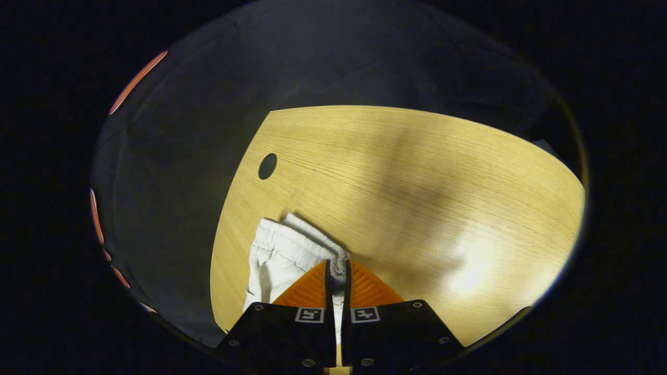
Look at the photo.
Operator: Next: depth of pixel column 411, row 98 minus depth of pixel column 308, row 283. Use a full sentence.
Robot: Along the optical axis, pixel column 411, row 98 lies beyond pixel column 308, row 283 by 31.9cm.
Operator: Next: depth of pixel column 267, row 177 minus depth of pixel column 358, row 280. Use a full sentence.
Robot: Along the optical axis, pixel column 267, row 177 lies beyond pixel column 358, row 280 by 19.0cm.
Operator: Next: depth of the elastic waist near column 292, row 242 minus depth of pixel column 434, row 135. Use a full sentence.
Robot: Along the optical axis, the elastic waist near column 292, row 242 lies beyond pixel column 434, row 135 by 3.2cm.
